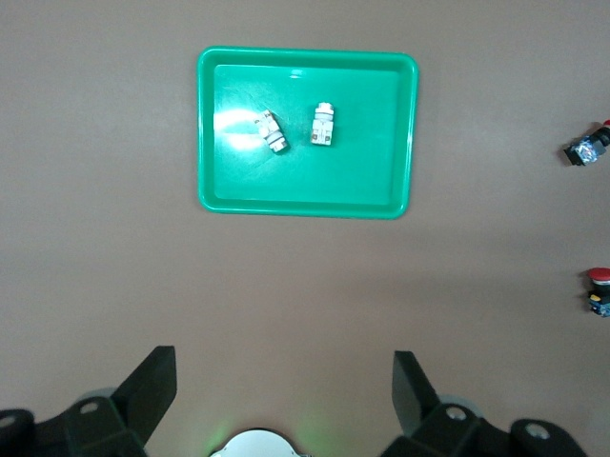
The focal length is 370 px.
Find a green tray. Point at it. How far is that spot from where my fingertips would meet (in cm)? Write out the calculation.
Where the fingertips would meet: at (284, 372), depth ~ 16.4 cm
Green tray: at (356, 176), depth ~ 61.0 cm
Forward = object depth - fingertip depth = 61.0 - 16.4 = 44.6 cm
Right of the fingertips ~ 9.1 cm
Down from the fingertips ~ -15.5 cm
Total distance = sqrt(forward**2 + right**2 + down**2) = sqrt(44.6**2 + 9.1**2 + (-15.5)**2) = 48.1 cm
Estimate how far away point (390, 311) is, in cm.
65.3
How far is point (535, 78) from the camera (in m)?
0.58
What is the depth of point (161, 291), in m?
0.64
